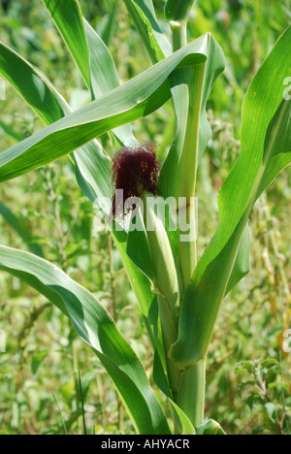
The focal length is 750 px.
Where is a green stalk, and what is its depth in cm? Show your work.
Position in the image: (190, 170)
Opposite edges: (184, 286), (202, 63)
Apparent size = sqrt((202 - 184)^2 + (286 - 63)^2) = 224 px
Real size ≈ 24.9 cm
Depth = focal length * real size / apparent size = 750 * 24.9 / 224 = 83.4 cm
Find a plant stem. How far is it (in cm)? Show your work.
Position in the image: (193, 392)
Opposite edges: (193, 425), (198, 361)
Apparent size = sqrt((198 - 193)^2 + (425 - 361)^2) = 64 px
Real size ≈ 7.4 cm
Depth = focal length * real size / apparent size = 750 * 7.4 / 64 = 86.7 cm
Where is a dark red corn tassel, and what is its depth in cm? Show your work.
Position in the image: (134, 175)
Opposite edges: (114, 218), (149, 142)
Apparent size = sqrt((149 - 114)^2 + (218 - 142)^2) = 84 px
Real size ≈ 9.4 cm
Depth = focal length * real size / apparent size = 750 * 9.4 / 84 = 83.9 cm
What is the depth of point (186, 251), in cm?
85.4
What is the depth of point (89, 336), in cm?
84.6
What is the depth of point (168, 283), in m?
0.837
